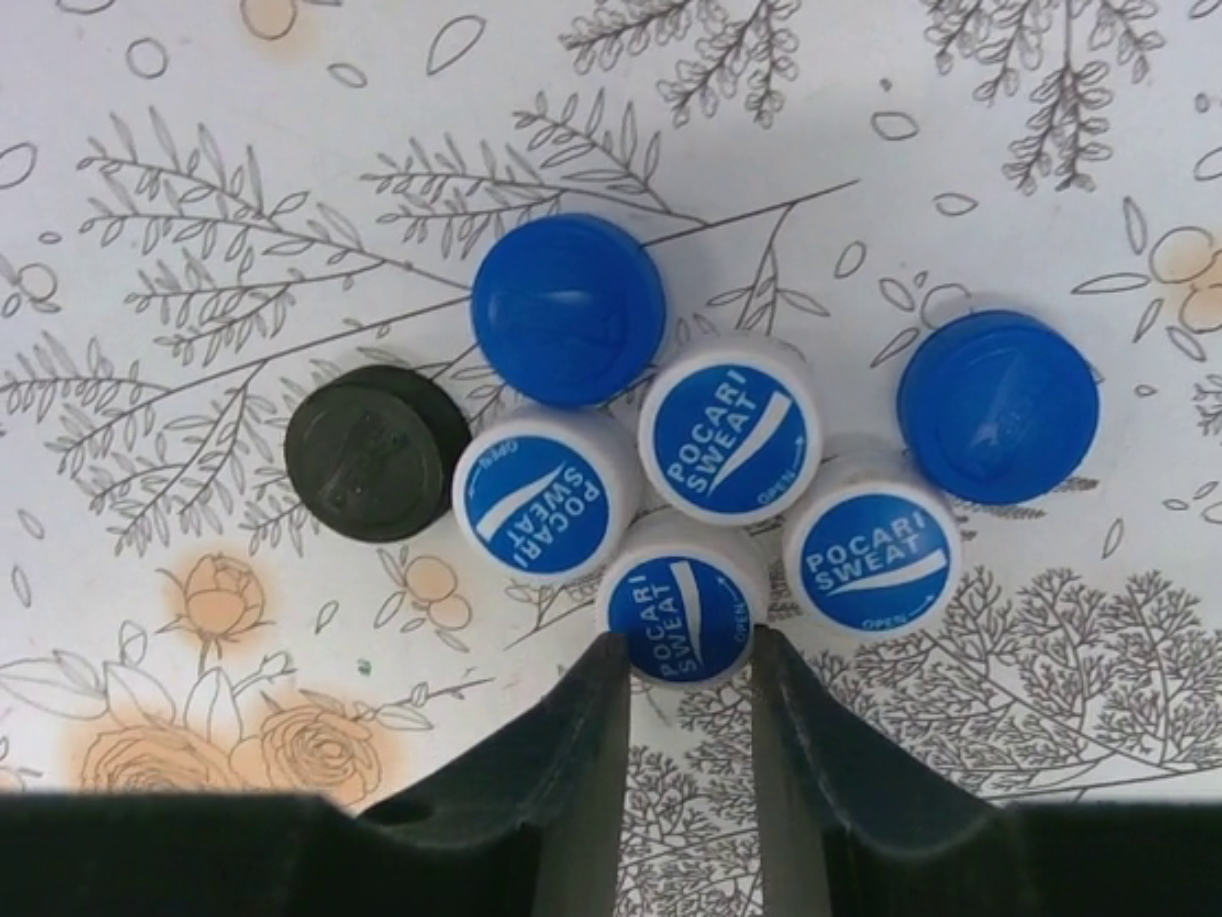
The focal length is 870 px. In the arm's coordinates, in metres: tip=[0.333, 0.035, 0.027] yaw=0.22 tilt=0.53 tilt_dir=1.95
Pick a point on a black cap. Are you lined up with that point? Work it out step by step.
Black cap: at (374, 445)
Going straight down, the gripper lands at: (691, 648)
Gap right in the image: about -0.054 m
Gap up in the image: about 0.034 m
Image right, in the arm's axes = (cos(yaw), sin(yaw)) = (cos(0.22), sin(0.22)) = (0.976, 0.218)
Image up, in the arm's axes = (-sin(yaw), cos(yaw)) = (-0.218, 0.976)
Move = gap right * image right + gap up * image up = -0.054 * (0.976, 0.218) + 0.034 * (-0.218, 0.976) = (-0.060, 0.021) m
Goal = tip + move = (0.333, 0.035) + (-0.060, 0.021) = (0.273, 0.056) m
Length of the move = sqrt((-0.060)^2 + 0.021^2) = 0.064 m
Lined up (within 0.02 m)? 0.064 >= 0.02, so no
